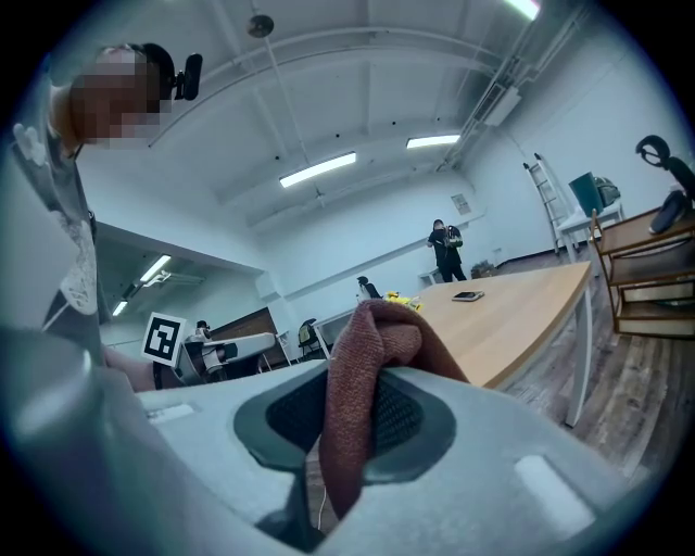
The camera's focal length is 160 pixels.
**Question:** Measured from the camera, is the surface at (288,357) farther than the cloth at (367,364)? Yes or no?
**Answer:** yes

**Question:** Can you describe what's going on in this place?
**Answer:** This is a wide, fisheye view of a white-walled room with a high ceiling, long lights and a wood-look floor. A gripper in front holds a reddish-brown cloth near a light wooden table, and a person with a blurred face leans in at the left. Other people are in the background, along with shelves and a ladder.

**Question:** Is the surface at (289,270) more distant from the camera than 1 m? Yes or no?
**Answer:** yes

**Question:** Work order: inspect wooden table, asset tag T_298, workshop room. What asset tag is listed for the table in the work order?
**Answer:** Asset tag T_298

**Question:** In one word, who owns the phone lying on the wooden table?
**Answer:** Unknown

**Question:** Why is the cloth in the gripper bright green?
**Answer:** It isn't green; the cloth in the gripper is reddish-brown.

